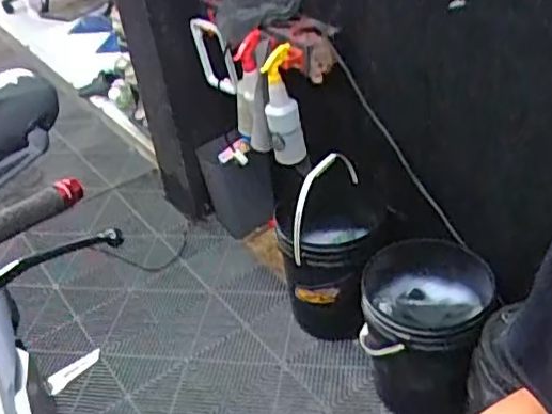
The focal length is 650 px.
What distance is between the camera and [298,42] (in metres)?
1.555

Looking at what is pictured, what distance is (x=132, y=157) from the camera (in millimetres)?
2572

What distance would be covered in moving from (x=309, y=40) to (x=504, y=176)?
0.566 meters

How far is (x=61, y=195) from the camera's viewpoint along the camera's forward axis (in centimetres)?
73.6

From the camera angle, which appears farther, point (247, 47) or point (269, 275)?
point (269, 275)

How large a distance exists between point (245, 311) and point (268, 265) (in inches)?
8.27

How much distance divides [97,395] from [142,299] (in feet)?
1.211

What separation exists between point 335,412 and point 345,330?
0.731 ft

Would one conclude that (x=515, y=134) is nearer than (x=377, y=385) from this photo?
Yes

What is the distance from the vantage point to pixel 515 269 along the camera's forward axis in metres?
1.347

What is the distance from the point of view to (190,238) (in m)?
2.225

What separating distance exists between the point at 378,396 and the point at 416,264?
0.359m

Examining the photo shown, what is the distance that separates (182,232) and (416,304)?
38.50 inches

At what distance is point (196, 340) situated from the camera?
1.831 m

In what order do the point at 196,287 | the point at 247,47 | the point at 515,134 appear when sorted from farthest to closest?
the point at 196,287 → the point at 247,47 → the point at 515,134

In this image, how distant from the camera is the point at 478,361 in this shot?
4.115 ft

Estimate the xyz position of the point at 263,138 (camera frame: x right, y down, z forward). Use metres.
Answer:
(-0.031, -0.167, 1.589)

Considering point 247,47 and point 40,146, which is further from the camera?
point 247,47

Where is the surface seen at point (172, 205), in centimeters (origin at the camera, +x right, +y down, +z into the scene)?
(-38.9, -0.6, 245.1)

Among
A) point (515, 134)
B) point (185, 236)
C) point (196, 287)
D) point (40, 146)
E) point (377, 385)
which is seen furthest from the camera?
point (185, 236)

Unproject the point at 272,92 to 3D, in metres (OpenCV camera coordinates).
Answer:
(-0.008, -0.264, 1.504)

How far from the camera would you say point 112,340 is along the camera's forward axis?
1.892m

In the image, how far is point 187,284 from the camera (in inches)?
79.48
